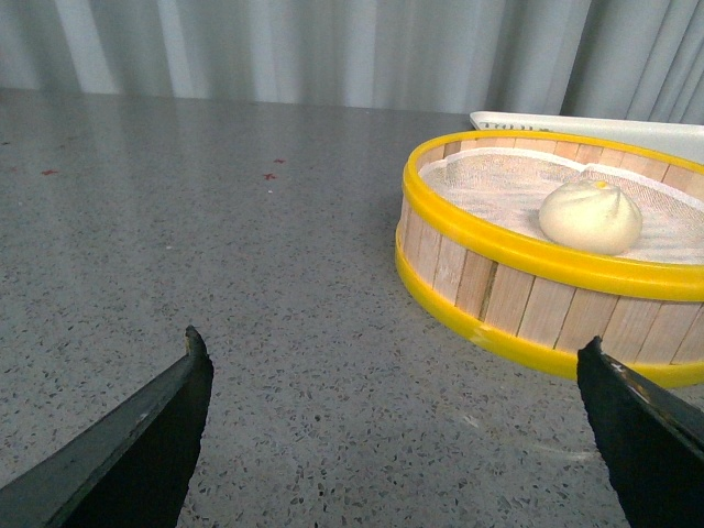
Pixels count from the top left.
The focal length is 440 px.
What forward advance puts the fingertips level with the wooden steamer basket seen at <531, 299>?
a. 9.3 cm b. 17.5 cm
a
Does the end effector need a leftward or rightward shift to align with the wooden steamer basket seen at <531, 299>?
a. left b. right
b
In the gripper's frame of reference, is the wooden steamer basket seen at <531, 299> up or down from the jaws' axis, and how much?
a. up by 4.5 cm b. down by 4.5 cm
b
